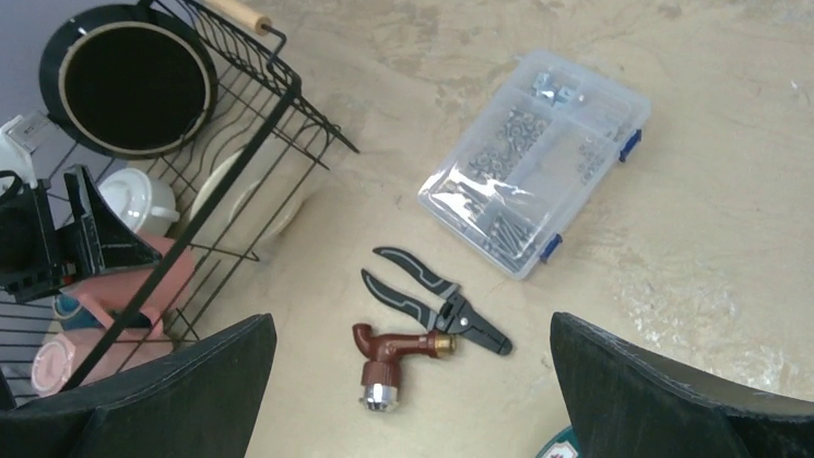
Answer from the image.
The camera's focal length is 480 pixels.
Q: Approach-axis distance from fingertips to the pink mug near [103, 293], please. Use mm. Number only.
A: 200
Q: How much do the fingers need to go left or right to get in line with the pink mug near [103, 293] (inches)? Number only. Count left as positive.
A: 11.8
